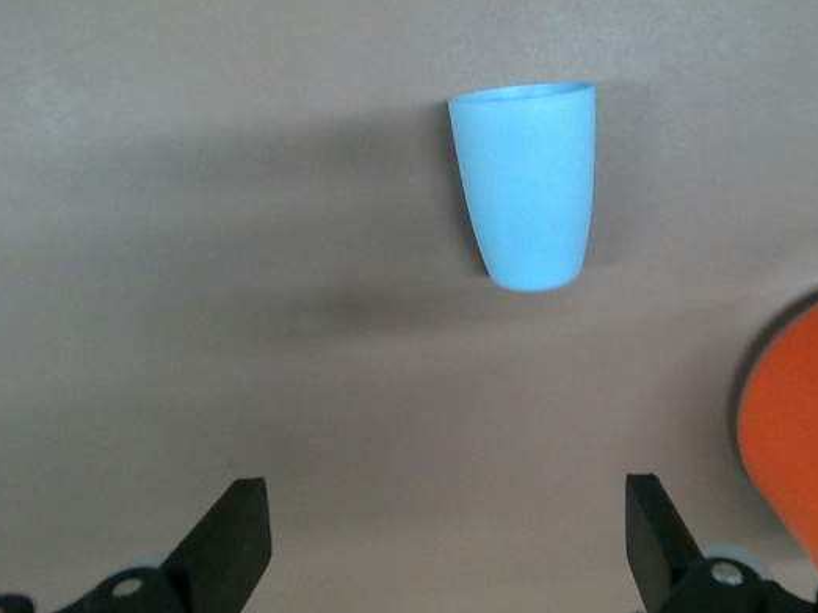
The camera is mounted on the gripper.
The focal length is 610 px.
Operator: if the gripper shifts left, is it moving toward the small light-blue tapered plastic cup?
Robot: no
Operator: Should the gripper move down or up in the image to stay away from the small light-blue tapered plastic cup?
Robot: down
